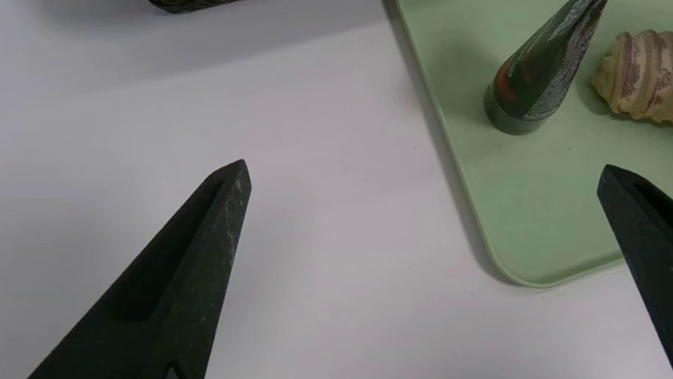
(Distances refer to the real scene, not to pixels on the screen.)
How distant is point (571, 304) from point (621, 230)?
0.22 meters

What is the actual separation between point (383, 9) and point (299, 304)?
0.23 m

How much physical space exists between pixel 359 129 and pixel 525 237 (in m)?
0.14

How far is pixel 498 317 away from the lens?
295 mm

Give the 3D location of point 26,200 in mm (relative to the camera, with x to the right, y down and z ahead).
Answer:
(-201, 7, 328)

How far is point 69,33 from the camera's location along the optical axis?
1.190ft

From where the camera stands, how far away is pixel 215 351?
29.7 centimetres

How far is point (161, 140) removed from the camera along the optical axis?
33.7cm

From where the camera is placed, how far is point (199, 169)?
0.33 metres

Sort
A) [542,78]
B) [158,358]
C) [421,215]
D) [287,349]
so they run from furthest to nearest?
[421,215], [287,349], [542,78], [158,358]

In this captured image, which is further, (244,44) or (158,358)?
(244,44)

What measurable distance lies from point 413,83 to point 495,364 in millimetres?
202

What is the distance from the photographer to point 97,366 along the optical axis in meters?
0.07

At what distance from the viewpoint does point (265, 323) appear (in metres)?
0.30

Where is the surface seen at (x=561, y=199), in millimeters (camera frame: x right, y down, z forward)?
(157, 7, 313)

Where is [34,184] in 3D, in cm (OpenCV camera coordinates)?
(-19.8, -0.4, 33.1)

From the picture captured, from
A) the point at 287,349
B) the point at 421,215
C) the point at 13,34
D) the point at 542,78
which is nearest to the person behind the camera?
the point at 542,78

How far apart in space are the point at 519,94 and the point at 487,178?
68 millimetres

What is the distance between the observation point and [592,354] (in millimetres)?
286

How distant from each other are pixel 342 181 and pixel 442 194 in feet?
0.23

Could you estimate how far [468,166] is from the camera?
0.32 metres

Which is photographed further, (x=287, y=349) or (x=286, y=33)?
(x=286, y=33)

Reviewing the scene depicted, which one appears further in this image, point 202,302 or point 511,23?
point 511,23
